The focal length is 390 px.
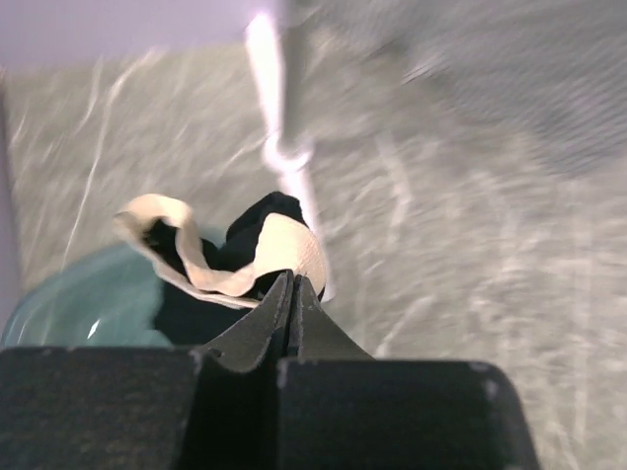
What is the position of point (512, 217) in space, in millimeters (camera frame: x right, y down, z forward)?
(267, -23, 516)

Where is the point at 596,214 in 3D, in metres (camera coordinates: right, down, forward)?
(0.391, -0.028, 0.530)

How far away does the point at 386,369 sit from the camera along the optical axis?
0.03 m

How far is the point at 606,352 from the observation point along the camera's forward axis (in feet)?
1.61

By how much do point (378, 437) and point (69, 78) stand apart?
602 millimetres

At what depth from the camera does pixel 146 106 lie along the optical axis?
49.5cm

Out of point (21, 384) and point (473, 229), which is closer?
point (21, 384)

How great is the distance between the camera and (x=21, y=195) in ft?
1.50

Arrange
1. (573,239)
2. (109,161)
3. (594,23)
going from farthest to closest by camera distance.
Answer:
1. (573,239)
2. (109,161)
3. (594,23)

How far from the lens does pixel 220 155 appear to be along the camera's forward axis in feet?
1.61

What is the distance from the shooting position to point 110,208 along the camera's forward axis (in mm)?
464

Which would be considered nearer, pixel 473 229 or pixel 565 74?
pixel 565 74

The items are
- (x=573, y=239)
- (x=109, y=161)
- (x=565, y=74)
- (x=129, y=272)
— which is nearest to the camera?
(x=565, y=74)

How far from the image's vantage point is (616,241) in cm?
52.4

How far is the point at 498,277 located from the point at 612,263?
6.60 inches

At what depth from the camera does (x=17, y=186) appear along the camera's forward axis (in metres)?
0.46

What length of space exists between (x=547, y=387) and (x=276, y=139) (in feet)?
1.48

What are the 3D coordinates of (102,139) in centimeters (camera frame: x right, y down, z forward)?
(-26.5, -12.0, 48.0)

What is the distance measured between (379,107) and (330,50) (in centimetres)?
10.7

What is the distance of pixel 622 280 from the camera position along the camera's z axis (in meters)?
0.51

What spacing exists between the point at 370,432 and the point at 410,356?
46.8 cm

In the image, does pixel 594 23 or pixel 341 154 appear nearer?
pixel 594 23

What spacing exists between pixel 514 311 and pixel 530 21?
0.35m
